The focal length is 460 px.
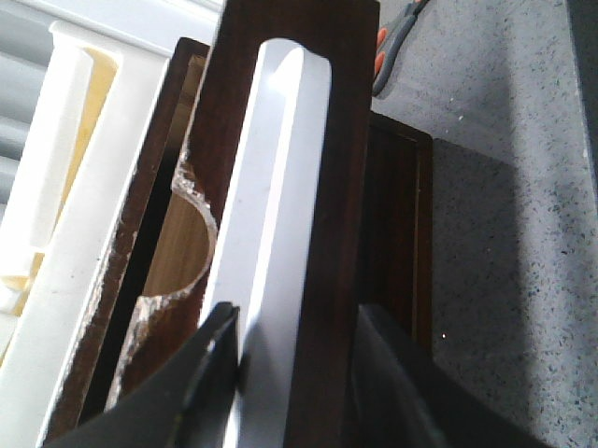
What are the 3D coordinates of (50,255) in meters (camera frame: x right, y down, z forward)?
(-0.127, 0.026, 0.237)

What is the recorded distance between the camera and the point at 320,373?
0.531 ft

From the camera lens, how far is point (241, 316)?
0.101m

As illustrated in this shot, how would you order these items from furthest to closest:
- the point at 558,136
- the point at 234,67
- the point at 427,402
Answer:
1. the point at 558,136
2. the point at 234,67
3. the point at 427,402

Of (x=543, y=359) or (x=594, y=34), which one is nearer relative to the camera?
(x=543, y=359)

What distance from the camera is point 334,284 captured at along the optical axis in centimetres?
17.6

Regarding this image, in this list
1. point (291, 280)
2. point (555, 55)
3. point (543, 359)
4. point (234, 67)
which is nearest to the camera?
point (291, 280)

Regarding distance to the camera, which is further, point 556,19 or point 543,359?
point 556,19

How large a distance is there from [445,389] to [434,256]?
25.9 centimetres

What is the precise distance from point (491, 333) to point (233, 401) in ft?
0.694

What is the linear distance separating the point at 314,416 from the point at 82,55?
252mm

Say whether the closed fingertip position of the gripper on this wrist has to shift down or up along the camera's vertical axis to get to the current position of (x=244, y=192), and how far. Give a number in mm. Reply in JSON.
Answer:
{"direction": "up", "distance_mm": 38}

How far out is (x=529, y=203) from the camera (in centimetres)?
26.0

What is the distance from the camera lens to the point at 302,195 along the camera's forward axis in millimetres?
144

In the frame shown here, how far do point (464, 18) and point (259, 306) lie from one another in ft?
1.157

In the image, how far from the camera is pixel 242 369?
0.315 feet

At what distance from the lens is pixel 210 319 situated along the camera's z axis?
0.100 m

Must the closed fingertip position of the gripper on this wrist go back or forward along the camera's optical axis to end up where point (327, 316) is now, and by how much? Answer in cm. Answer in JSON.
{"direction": "forward", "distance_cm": 5.4}

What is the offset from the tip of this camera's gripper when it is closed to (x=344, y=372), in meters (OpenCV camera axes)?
(0.016, 0.027, 0.049)

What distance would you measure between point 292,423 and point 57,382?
130mm

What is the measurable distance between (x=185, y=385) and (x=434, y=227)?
0.285 metres

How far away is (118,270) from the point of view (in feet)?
0.790

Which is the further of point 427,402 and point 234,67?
point 234,67

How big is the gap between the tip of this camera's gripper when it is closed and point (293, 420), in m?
0.052

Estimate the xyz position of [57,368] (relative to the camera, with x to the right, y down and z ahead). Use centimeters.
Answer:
(-11.5, 7.8, 22.2)

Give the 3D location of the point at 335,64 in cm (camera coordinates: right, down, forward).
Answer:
(1.7, -6.7, 21.8)

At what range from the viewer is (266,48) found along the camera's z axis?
0.197 meters
